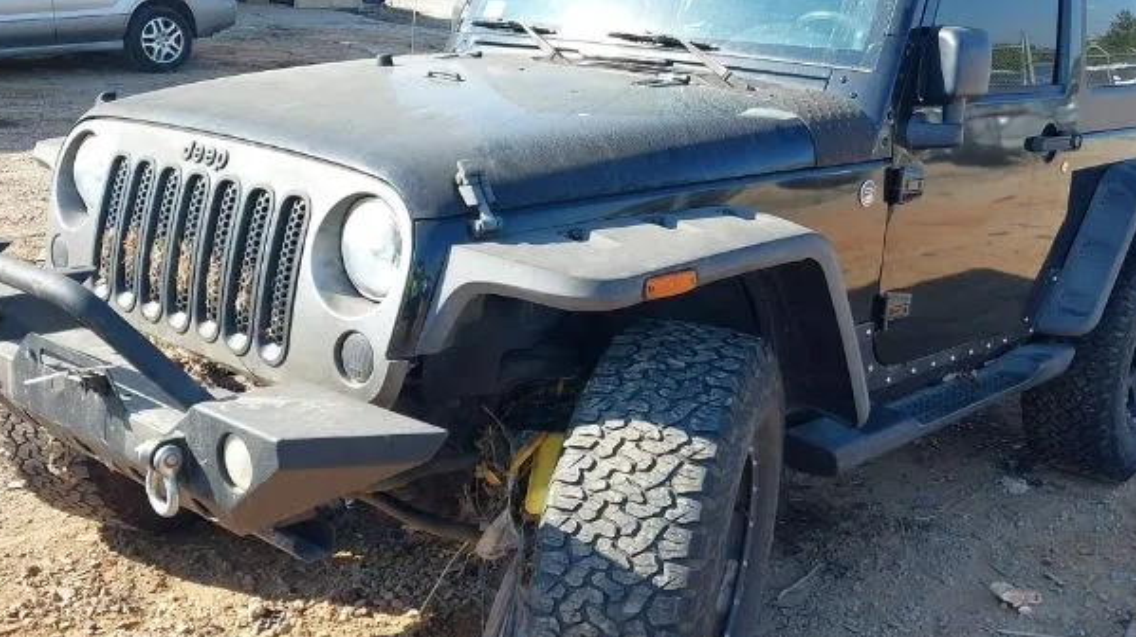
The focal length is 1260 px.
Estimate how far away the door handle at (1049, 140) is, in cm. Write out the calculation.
Edge pixels: (1026, 150), (1076, 131)
Real size ≈ 17.8 cm
Size in the image = √((1076 − 1026)² + (150 − 131)²) = 53 px
Depth = focal length × real size / size in the image = 1260 × 17.8 / 53 = 423.2 cm
